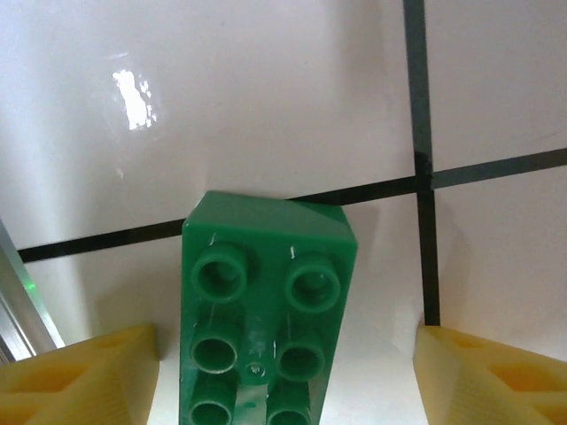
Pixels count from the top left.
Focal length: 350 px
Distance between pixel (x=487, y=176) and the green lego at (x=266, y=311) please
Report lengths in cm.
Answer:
Roughly 5.6 centimetres.
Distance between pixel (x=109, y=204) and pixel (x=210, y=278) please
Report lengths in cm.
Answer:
Roughly 3.4 centimetres.
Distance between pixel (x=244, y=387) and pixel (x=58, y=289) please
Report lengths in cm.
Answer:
Roughly 5.3 centimetres.
